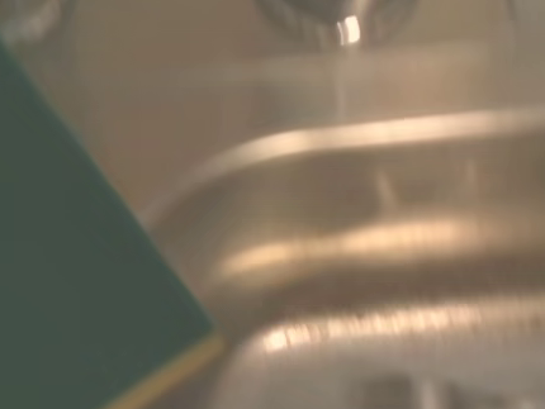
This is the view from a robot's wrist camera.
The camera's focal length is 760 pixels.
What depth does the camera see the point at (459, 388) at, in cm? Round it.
38

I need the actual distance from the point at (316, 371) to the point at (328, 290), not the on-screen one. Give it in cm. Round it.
4

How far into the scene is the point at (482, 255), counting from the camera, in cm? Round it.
39

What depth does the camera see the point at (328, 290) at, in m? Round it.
0.39

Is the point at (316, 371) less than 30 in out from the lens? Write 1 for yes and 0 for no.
1

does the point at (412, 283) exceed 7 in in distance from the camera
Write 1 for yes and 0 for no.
1

